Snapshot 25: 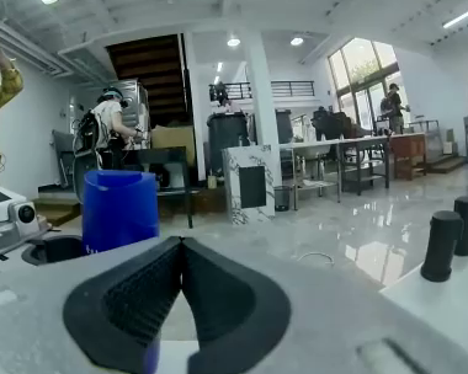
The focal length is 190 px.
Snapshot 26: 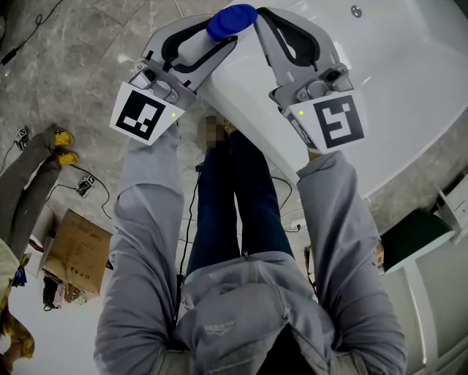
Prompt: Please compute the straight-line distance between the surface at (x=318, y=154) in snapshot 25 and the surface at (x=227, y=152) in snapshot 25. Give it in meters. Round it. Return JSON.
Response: {"result_m": 1.2}

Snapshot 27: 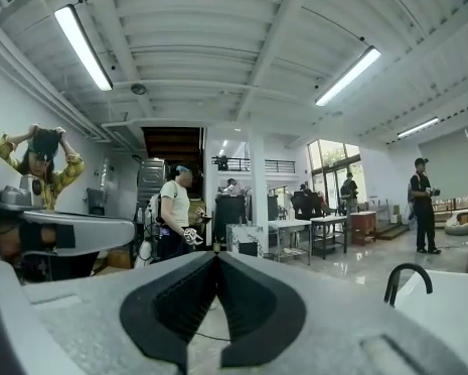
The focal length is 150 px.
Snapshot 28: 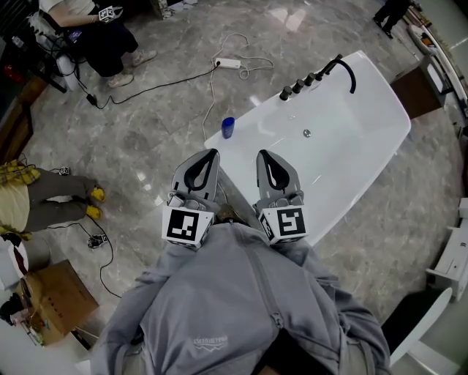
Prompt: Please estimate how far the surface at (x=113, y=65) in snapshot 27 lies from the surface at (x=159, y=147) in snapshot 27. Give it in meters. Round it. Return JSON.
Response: {"result_m": 2.1}

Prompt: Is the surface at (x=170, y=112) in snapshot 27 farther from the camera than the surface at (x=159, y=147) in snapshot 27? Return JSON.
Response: {"result": false}

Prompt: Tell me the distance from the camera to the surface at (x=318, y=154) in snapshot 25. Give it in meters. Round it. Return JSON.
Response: {"result_m": 2.4}

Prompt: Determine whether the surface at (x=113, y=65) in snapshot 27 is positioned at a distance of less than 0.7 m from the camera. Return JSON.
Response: {"result": false}

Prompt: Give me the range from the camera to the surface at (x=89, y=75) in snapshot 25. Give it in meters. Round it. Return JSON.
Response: {"result_m": 2.5}

